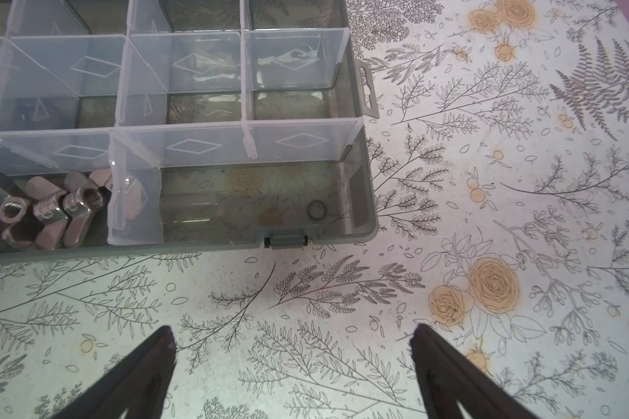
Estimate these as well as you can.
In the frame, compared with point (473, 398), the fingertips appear higher.
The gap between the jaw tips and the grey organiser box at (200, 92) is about 19.7 centimeters.
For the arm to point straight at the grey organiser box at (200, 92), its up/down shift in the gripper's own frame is 7.2 centimeters up.
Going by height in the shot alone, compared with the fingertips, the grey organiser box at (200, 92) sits higher.
